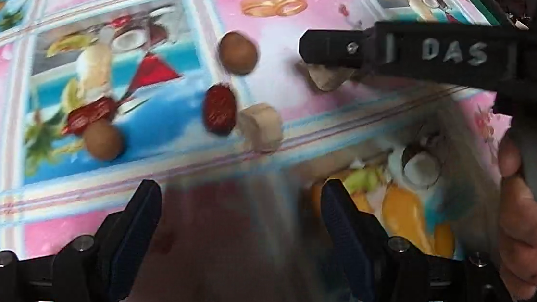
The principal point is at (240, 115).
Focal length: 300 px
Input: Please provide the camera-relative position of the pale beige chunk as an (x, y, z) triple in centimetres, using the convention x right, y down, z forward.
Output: 1.0, 0.8, 14.1
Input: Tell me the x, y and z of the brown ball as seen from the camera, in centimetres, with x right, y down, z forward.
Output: -6.3, 1.4, 12.8
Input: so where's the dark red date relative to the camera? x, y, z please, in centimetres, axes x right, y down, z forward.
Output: -1.0, 0.0, 14.6
